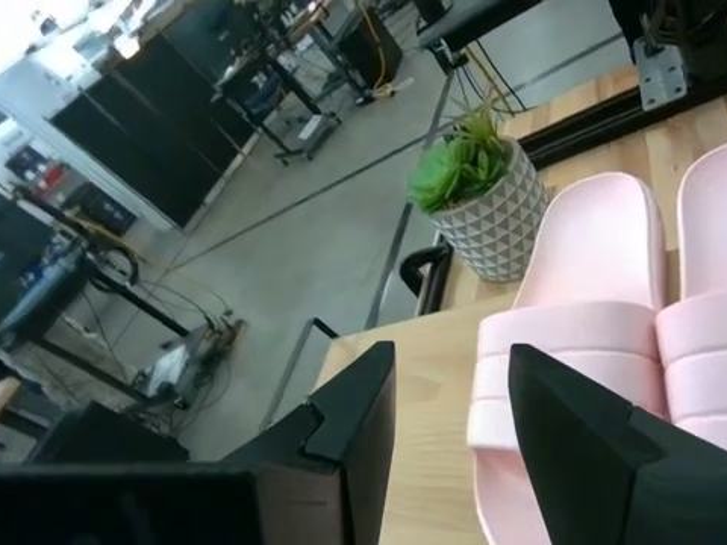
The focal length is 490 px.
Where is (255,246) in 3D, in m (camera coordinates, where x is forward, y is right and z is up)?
(3.825, -0.812, 0.201)

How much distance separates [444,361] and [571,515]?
277 millimetres

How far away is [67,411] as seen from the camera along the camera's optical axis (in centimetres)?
250.0

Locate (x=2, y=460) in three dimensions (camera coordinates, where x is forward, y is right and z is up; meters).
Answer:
(2.462, -1.702, -0.894)

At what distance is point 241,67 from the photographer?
4.25m

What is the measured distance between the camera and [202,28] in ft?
14.43

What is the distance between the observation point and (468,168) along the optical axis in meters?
0.51

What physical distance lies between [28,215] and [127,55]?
240.3cm

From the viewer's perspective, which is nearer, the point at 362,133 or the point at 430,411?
the point at 430,411

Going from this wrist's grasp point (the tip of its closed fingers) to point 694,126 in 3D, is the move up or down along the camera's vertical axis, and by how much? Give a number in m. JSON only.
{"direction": "up", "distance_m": 0.189}

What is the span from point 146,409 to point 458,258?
267.8 centimetres

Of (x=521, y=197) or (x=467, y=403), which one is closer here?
(x=467, y=403)

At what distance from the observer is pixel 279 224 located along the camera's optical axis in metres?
3.77

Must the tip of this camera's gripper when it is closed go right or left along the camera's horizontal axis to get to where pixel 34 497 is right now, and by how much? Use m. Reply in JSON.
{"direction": "left", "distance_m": 0.044}

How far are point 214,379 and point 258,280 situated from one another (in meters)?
0.77

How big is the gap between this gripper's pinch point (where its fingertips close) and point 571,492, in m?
0.04

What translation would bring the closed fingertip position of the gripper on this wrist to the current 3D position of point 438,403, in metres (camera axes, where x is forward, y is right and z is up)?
(0.216, 0.030, -0.067)

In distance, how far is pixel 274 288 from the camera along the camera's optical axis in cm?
310.5

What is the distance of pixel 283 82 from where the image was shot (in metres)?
4.38

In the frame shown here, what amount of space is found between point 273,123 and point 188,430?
119.54 inches

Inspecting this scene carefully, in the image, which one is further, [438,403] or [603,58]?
[603,58]

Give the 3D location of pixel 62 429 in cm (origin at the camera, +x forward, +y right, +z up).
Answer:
(224.3, -130.4, -68.4)

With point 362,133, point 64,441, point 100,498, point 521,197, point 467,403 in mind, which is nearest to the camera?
point 100,498

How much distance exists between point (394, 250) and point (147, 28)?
3471 millimetres

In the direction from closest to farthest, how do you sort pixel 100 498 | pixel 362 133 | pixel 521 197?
1. pixel 100 498
2. pixel 521 197
3. pixel 362 133

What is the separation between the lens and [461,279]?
2.089 feet

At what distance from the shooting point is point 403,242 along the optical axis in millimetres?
2437
